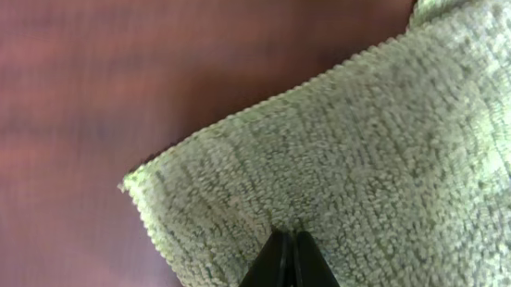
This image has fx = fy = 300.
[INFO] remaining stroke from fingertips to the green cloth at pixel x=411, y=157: 0.6 centimetres
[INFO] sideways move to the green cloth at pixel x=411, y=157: 3.7 centimetres right
